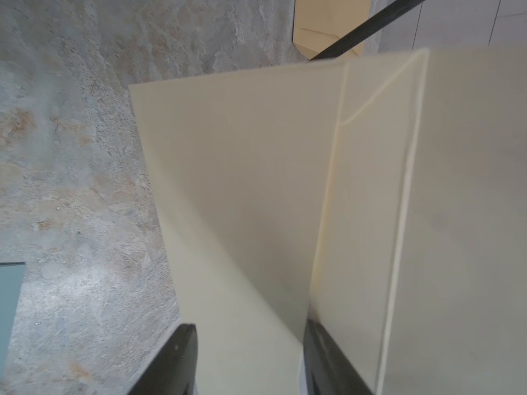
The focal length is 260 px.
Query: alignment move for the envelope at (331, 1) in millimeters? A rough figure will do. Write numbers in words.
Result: One hundred nine millimetres to the right, one hundred thirty-seven millimetres up
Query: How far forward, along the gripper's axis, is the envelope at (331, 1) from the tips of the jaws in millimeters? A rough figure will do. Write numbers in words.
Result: Three hundred sixty-one millimetres
